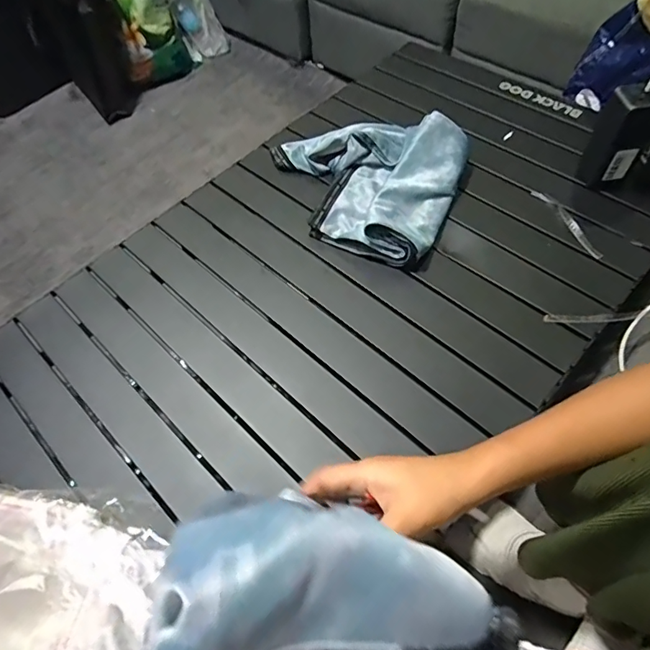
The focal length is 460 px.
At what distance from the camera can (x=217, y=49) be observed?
1755 mm

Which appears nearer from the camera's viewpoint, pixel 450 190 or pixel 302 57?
pixel 450 190

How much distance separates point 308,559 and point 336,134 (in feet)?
2.341

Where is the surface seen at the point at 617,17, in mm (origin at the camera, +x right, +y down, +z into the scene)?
(430, -453, 673)

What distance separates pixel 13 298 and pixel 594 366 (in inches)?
52.59

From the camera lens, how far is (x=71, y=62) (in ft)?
5.318

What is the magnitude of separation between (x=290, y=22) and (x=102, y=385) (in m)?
1.469

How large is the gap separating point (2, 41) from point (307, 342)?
1.752 m

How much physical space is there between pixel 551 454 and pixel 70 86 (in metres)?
2.045

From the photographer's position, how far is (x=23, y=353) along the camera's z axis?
601 millimetres

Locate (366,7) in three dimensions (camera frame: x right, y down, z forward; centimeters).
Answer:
(11.9, -89.9, 129.3)

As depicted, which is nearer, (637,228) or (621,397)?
(621,397)

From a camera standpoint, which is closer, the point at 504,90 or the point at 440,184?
the point at 440,184

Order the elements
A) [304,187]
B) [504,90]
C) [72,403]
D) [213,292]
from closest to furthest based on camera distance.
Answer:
[72,403] < [213,292] < [304,187] < [504,90]

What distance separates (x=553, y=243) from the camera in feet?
2.069

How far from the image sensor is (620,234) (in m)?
0.624

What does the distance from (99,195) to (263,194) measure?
0.912 m

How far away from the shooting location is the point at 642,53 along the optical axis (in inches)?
26.47

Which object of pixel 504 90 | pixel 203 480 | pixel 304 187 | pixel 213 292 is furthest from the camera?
pixel 504 90

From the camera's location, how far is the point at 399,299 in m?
0.602

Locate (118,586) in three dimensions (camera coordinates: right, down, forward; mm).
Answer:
(-196, 247, 433)

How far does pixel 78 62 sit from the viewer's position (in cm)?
162.3

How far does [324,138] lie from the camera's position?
2.401ft
